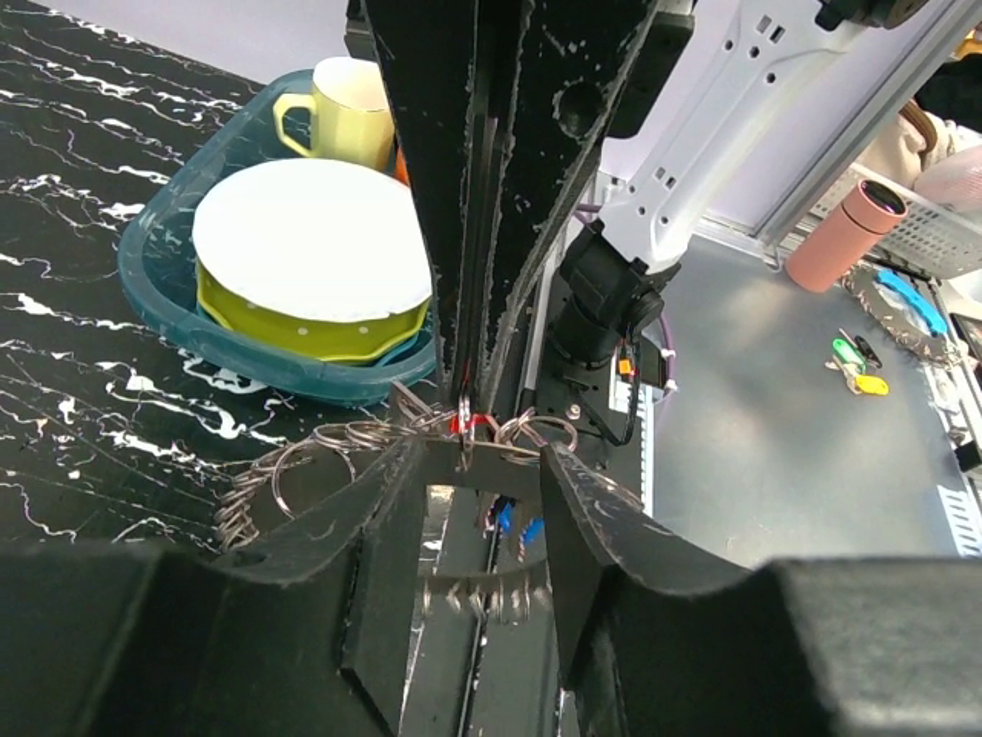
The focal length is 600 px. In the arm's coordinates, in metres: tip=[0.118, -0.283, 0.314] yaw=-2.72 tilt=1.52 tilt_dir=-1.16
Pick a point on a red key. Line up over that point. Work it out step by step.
Red key: at (456, 424)
Where the gripper would land: (479, 463)
Error right in the image: about -0.007 m
Error up in the image: about 0.006 m
Image right, in the arm's axes = (cos(yaw), sin(yaw)) = (cos(-2.72), sin(-2.72)) = (-0.912, -0.409)
Image up, in the arm's axes = (-sin(yaw), cos(yaw)) = (0.409, -0.912)
Move = error right * image right + error up * image up = -0.007 * (-0.912, -0.409) + 0.006 * (0.409, -0.912) = (0.009, -0.003) m
Target = tip + move = (0.118, -0.283) + (0.009, -0.003) = (0.127, -0.286) m
Length of the move = sqrt(0.009^2 + (-0.003)^2) = 0.009 m
Lined up already (within 0.02 m)? 0.009 < 0.02, so yes
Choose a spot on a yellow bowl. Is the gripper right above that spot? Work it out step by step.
Yellow bowl: at (293, 329)
Where the gripper would land: (479, 463)
Error right in the image: about -0.088 m
Error up in the image: about 0.219 m
Image right, in the arm's axes = (cos(yaw), sin(yaw)) = (cos(-2.72), sin(-2.72)) = (-0.912, -0.409)
Image up, in the arm's axes = (-sin(yaw), cos(yaw)) = (0.409, -0.912)
Move = error right * image right + error up * image up = -0.088 * (-0.912, -0.409) + 0.219 * (0.409, -0.912) = (0.170, -0.164) m
Target = tip + move = (0.118, -0.283) + (0.170, -0.164) = (0.288, -0.447) m
Length of the move = sqrt(0.170^2 + (-0.164)^2) = 0.236 m
Lined up (within 0.02 m)? 0.236 >= 0.02, so no
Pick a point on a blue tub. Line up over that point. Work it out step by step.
Blue tub: at (155, 294)
Where the gripper would land: (479, 463)
Error right in the image: about -0.179 m
Error up in the image: about 0.212 m
Image right, in the arm's axes = (cos(yaw), sin(yaw)) = (cos(-2.72), sin(-2.72)) = (-0.912, -0.409)
Image up, in the arm's axes = (-sin(yaw), cos(yaw)) = (0.409, -0.912)
Move = error right * image right + error up * image up = -0.179 * (-0.912, -0.409) + 0.212 * (0.409, -0.912) = (0.250, -0.120) m
Target = tip + move = (0.118, -0.283) + (0.250, -0.120) = (0.368, -0.403) m
Length of the move = sqrt(0.250^2 + (-0.120)^2) = 0.277 m
Lined up already (within 0.02 m)? 0.277 >= 0.02, so no
